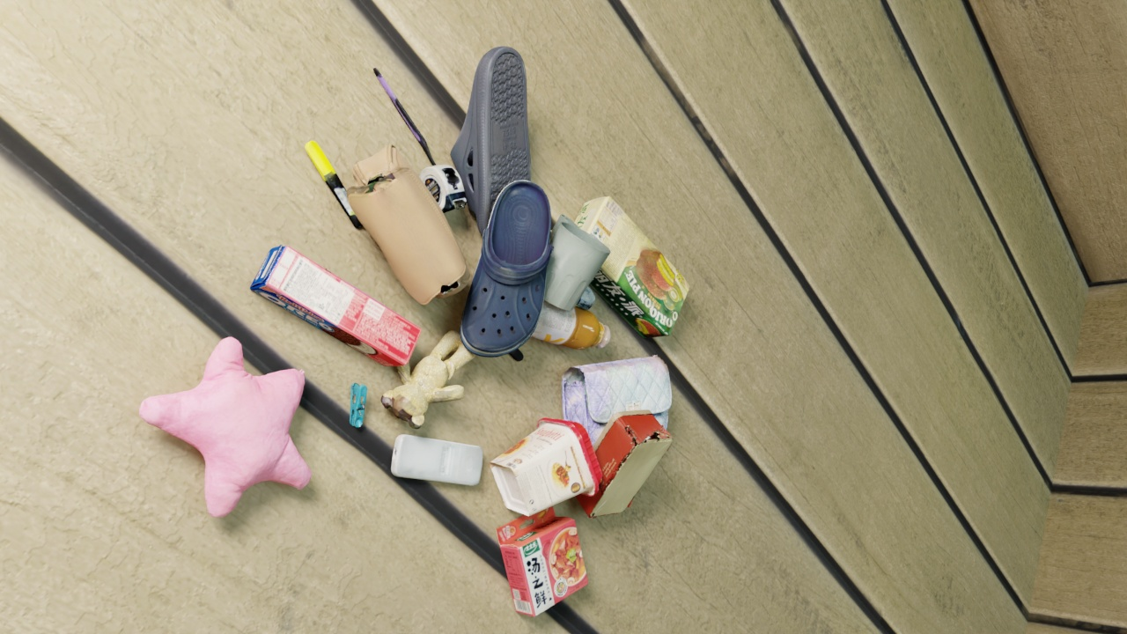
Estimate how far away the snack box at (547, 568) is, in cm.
117.3
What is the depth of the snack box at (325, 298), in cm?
99.2
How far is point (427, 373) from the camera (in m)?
1.042
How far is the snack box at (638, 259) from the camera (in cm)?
133.5
